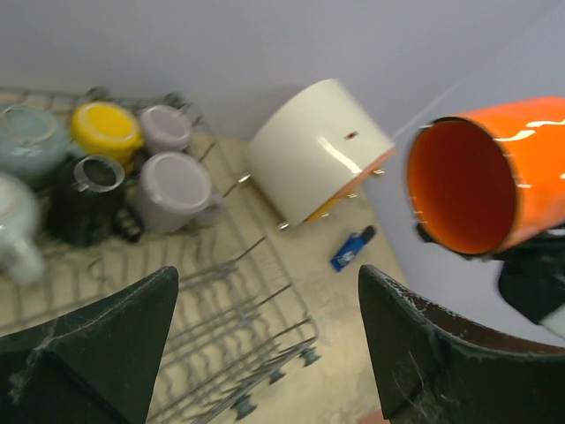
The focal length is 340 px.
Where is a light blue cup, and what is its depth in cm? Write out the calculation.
Position in the image: (36, 145)
Opposite edges: (41, 109), (41, 186)
Size in the image = 186 − 109 = 77 px
True size ≈ 9.4 cm
Distance = focal length × true size ÷ size in the image = 340 × 9.4 ÷ 77 = 41.5 cm
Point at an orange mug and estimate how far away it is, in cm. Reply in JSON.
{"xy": [485, 170], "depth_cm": 25.1}
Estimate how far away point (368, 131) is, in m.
0.579
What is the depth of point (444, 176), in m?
0.245
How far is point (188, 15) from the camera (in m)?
0.495
